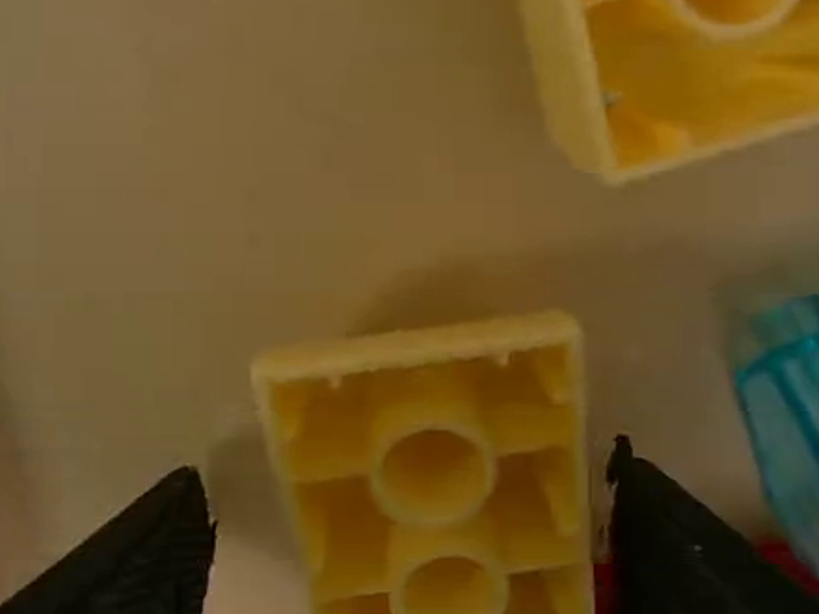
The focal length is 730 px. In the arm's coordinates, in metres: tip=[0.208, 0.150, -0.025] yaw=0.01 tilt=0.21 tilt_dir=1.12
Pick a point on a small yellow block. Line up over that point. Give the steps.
Small yellow block: pixel (440, 577)
Spot straight below the gripper: (412, 503)
Offset right in the image ≈ 0.002 m
Offset up in the image ≈ 0.001 m
Image right, in the arm's axes = (cos(yaw), sin(yaw)) = (cos(0.01), sin(0.01)) = (1.000, 0.010)
Image up, in the arm's axes = (-sin(yaw), cos(yaw)) = (-0.010, 1.000)
Move = offset right × image right + offset up × image up = 0.002 × (1.000, 0.010) + 0.001 × (-0.010, 1.000) = (0.002, 0.001) m
New position = tip + move = (0.208, 0.150) + (0.002, 0.001) = (0.210, 0.151) m
Length of the move = √(0.002² + 0.001²) = 0.002 m
Lined up already (within 0.02 m)? 0.002 < 0.02, so yes
